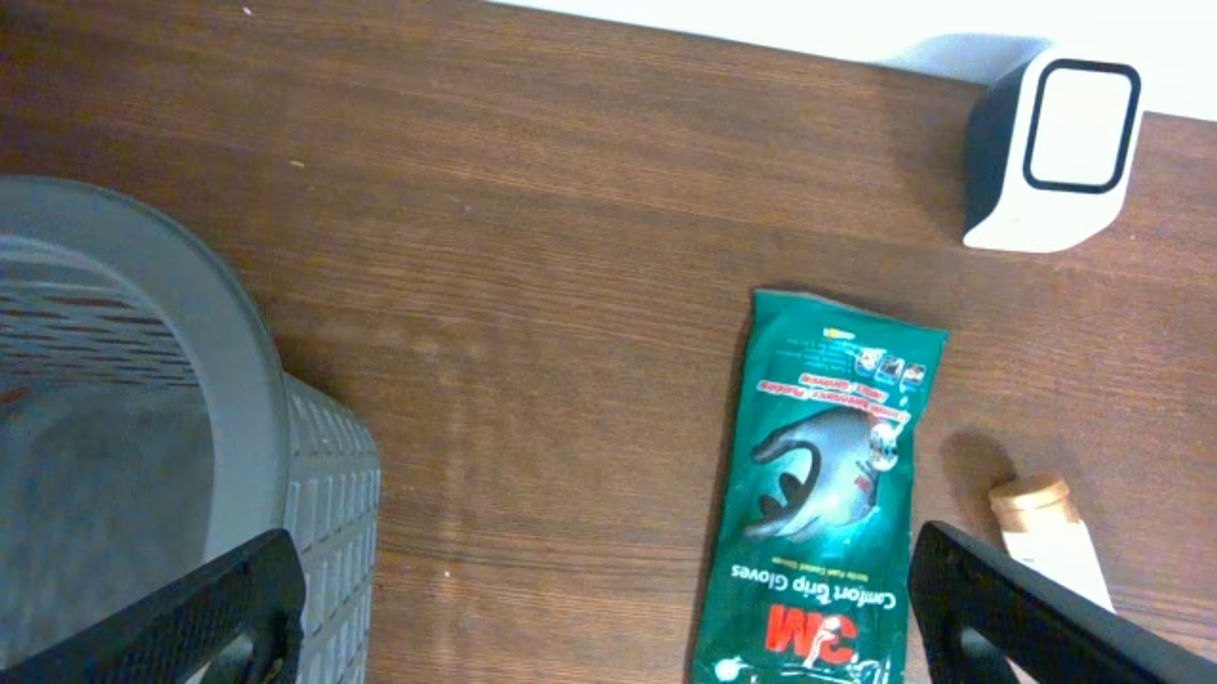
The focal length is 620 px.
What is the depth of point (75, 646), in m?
0.061
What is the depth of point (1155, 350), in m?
0.480
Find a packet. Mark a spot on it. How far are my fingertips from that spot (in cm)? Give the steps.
Where the fingertips would meet: at (603, 562), depth ≈ 9.5 cm
Packet: at (805, 616), depth ≈ 40.8 cm
Ahead = object depth − fingertip depth = 40.8 − 9.5 = 31.3 cm
Right of the fingertips ≈ 13.1 cm
Down from the fingertips ≈ 14.8 cm
Straight-line distance = √(ahead² + right² + down²) = √(31.3² + 13.1² + 14.8²) = 37.0 cm
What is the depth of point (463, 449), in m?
0.427
